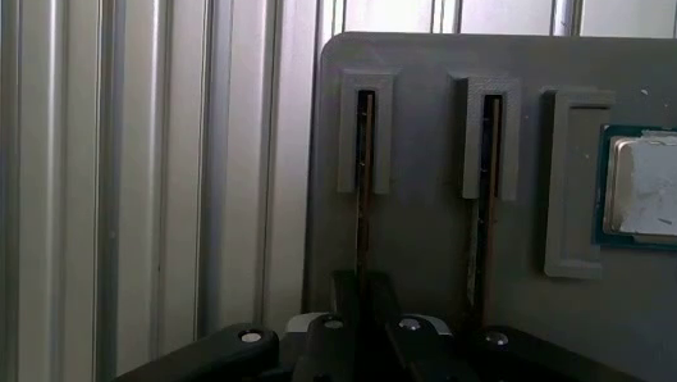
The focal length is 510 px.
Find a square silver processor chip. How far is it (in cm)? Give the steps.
Position in the image: (663, 176)
Edge pixels: (658, 239), (668, 133)
Size in pixels = sqrt((668 - 658)^2 + (239 - 133)^2) = 106 px
Real size: about 3.2 cm
Depth = focal length * real size / size in pixels = 510 * 3.2 / 106 = 15.4 cm
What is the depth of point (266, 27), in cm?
17.7
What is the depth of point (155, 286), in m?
0.187
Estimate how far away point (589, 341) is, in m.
0.165
